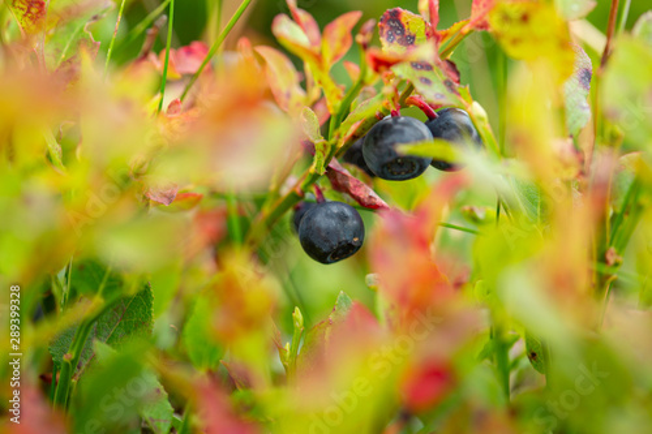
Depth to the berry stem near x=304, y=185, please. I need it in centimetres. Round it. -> 11 centimetres.
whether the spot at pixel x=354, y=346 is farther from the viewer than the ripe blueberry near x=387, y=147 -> No.
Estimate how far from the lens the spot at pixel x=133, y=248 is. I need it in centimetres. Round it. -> 7 centimetres.
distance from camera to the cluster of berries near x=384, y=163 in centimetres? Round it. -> 11 centimetres.
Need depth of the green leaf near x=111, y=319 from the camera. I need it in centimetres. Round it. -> 10 centimetres.
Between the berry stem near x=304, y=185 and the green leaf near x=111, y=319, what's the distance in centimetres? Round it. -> 3 centimetres.
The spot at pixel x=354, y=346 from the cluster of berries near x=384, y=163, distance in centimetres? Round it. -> 4 centimetres.
